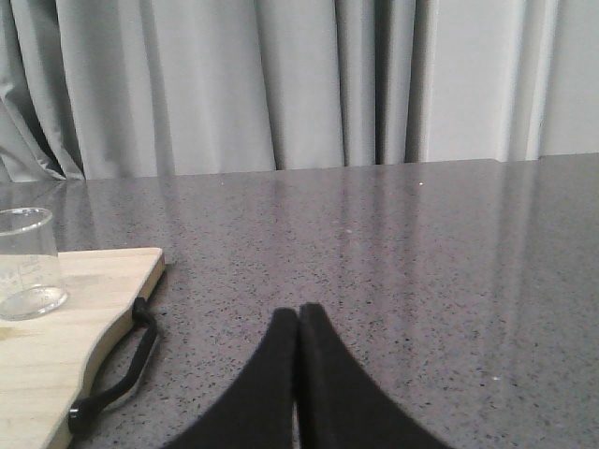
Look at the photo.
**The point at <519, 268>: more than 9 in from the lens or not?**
yes

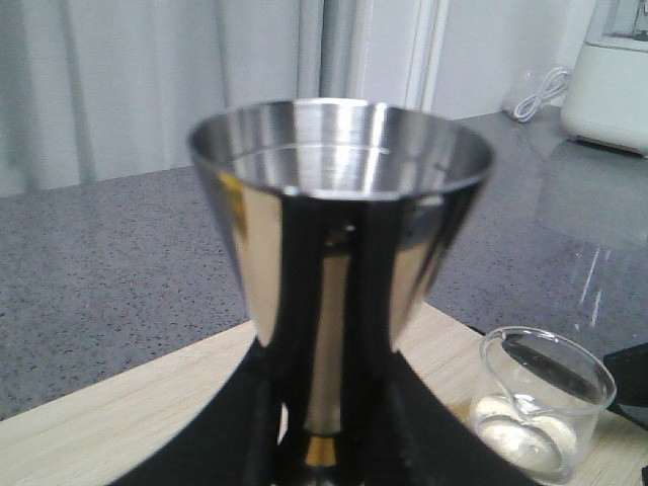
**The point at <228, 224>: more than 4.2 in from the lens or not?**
no

